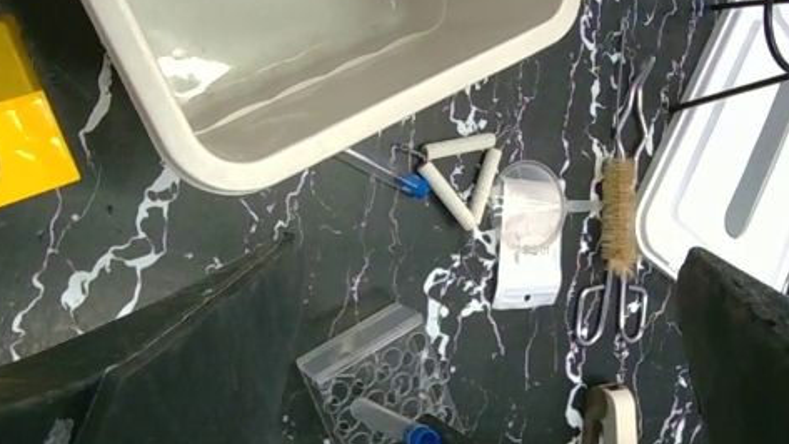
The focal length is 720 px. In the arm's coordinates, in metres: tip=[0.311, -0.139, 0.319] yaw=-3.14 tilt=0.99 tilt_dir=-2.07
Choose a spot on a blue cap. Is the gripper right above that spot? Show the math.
Blue cap: pixel (422, 438)
Spot straight below the gripper: (168, 178)
Offset right in the picture ≈ 0.086 m
Offset up in the picture ≈ -0.121 m
Picture right, in the arm's axes = (cos(yaw), sin(yaw)) = (cos(-3.14), sin(-3.14)) = (-1.000, -0.002)
Picture up, in the arm's axes = (-sin(yaw), cos(yaw)) = (0.002, -1.000)
Move = offset right × picture right + offset up × picture up = 0.086 × (-1.000, -0.002) + (-0.121) × (0.002, -1.000) = (-0.086, 0.121) m
Target = tip + move = (0.311, -0.139) + (-0.086, 0.121) = (0.225, -0.018) m
Length of the move = √((-0.086)² + 0.121²) = 0.148 m
Lined up (within 0.02 m)? 0.148 ≥ 0.02, so no
